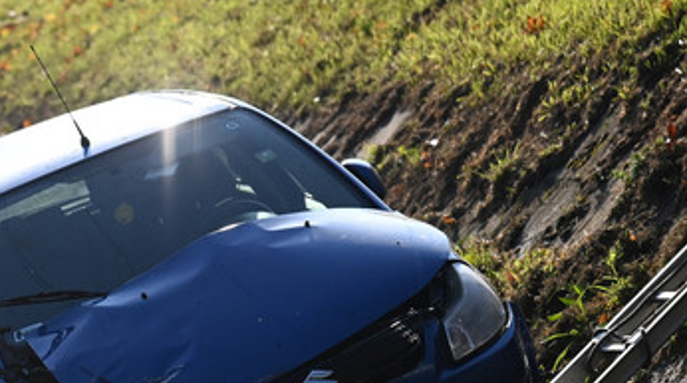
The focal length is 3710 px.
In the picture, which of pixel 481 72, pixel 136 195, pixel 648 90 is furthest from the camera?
pixel 481 72

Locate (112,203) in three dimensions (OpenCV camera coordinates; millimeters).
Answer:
(-993, 51, 15915)

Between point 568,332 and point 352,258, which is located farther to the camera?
point 568,332

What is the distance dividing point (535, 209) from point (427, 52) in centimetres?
826

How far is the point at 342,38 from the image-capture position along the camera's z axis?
3370 cm

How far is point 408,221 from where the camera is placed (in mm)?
15312

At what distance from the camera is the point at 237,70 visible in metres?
36.9

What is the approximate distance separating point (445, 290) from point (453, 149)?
34.8 feet

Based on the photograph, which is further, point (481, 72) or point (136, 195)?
point (481, 72)

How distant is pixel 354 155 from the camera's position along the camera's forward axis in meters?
27.7

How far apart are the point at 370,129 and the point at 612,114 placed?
7044 mm

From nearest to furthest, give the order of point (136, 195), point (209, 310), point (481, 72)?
point (209, 310)
point (136, 195)
point (481, 72)

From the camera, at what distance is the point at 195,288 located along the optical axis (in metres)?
14.0

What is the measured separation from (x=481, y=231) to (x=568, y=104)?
1.15 meters

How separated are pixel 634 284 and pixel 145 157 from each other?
2408 mm

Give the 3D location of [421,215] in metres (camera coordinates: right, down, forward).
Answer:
(0.50, 0.15, 23.54)

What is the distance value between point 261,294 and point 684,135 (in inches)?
233

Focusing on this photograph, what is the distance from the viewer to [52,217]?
1586cm

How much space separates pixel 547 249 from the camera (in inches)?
766

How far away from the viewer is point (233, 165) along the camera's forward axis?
648 inches

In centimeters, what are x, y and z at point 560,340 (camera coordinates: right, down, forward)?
(103, 71, 1766)

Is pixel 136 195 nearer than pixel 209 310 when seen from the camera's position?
No

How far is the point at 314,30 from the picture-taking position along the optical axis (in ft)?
118
